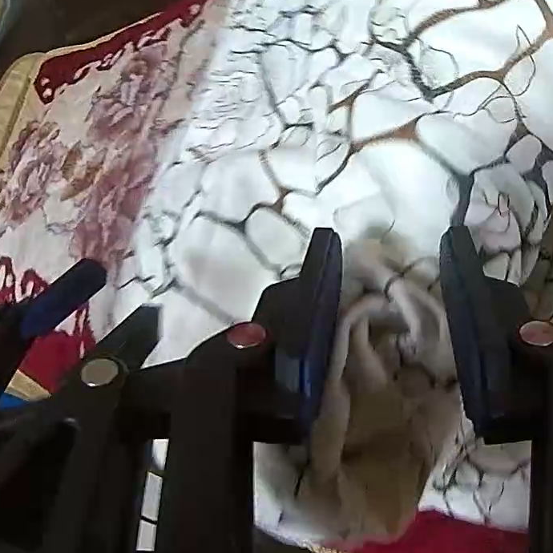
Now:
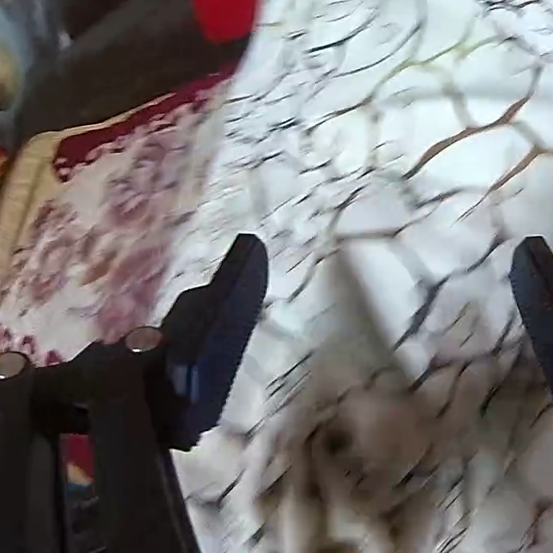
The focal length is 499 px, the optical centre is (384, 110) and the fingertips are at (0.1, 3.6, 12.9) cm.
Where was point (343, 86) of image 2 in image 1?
out of view
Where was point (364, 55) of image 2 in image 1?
out of view
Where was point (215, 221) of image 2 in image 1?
[219, 107]
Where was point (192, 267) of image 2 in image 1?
[189, 155]
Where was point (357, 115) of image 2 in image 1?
[376, 2]
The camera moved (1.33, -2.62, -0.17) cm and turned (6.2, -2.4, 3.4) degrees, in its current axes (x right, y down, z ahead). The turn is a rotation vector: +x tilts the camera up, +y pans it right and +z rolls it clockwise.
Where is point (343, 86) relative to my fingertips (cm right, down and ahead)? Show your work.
In image 1: out of view, so can't triangulate
Estimated depth ≈ 21.6 cm
Right of the camera = (x − centre x) × depth ÷ focal length = (343 − 384) × 21.6 ÷ 499 = -1.8 cm
Down from the camera = (y − centre y) × depth ÷ focal length = (86 − 110) × 21.6 ÷ 499 = -1.0 cm
Offset = (right, down, depth) − fingertips = (-1.8, -1.0, 21.6) − (0.1, 3.6, 12.9) = (-1.9, -4.6, 8.7) cm
Would the fingertips close on that exact spot? no
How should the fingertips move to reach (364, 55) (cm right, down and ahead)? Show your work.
In image 1: out of view, so can't triangulate
Estimated depth ≈ 21.4 cm
Right of the camera = (x − centre x) × depth ÷ focal length = (364 − 384) × 21.4 ÷ 499 = -0.9 cm
Down from the camera = (y − centre y) × depth ÷ focal length = (55 − 110) × 21.4 ÷ 499 = -2.4 cm
Offset = (right, down, depth) − fingertips = (-0.9, -2.4, 21.4) − (0.1, 3.6, 12.9) = (-1.0, -6.0, 8.5) cm
Would the fingertips close on that exact spot? no
